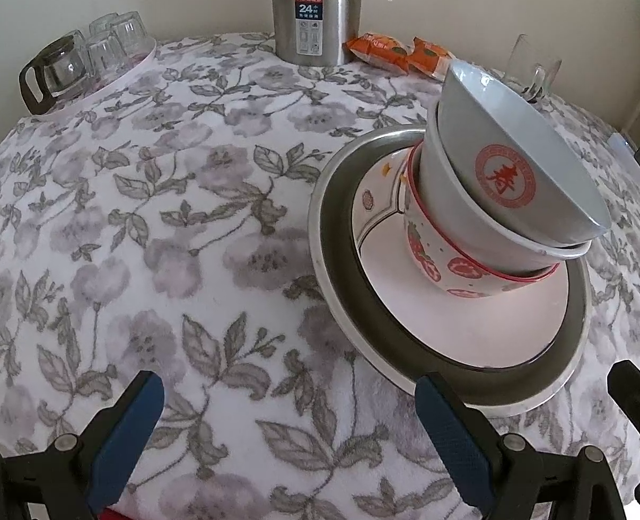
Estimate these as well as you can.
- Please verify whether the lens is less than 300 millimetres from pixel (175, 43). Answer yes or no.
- No
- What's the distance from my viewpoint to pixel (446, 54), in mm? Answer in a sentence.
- Relative to the camera, pixel (446, 54) sits at a depth of 399 millimetres.
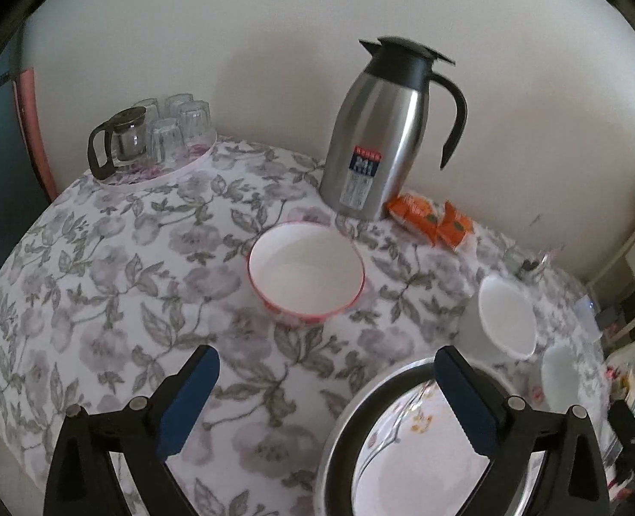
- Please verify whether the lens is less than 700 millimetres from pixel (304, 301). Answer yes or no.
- Yes
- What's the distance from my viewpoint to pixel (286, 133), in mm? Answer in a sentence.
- Relative to the camera, pixel (286, 133) sits at a depth of 502 millimetres.
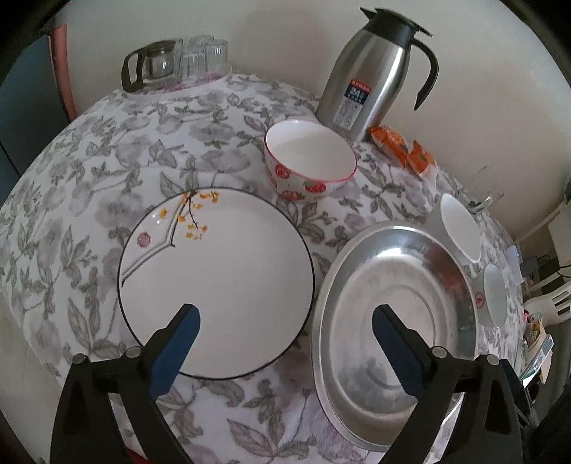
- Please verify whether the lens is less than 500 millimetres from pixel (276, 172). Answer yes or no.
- Yes
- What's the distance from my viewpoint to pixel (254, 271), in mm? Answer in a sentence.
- Relative to the camera, pixel (254, 271) sits at a depth of 219 millimetres.
